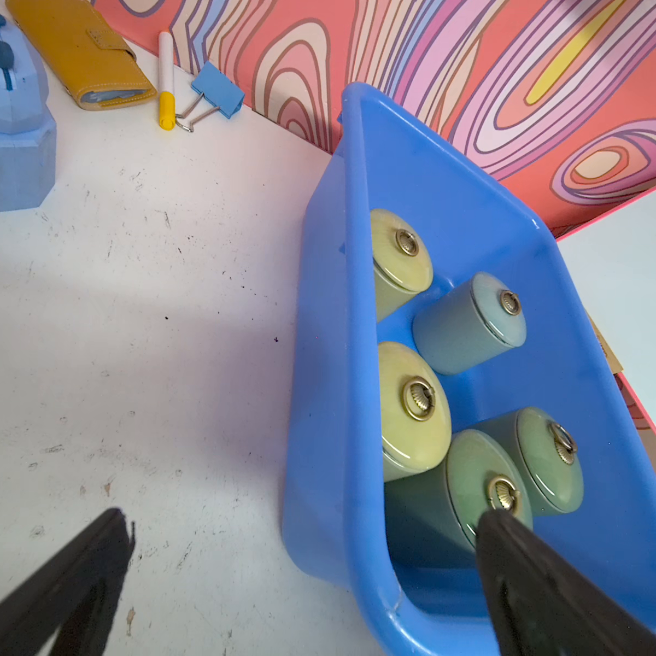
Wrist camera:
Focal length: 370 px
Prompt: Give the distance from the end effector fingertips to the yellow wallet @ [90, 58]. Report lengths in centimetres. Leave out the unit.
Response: 39.4

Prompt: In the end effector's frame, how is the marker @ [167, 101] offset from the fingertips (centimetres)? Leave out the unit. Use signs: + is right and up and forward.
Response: -13.1, 10.7, 34.6

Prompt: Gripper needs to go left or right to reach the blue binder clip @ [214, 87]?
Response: left

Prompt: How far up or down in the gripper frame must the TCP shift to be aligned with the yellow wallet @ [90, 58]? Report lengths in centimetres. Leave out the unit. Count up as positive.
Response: 13.7

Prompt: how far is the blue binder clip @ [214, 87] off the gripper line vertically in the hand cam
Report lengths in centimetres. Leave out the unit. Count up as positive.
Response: 12.2

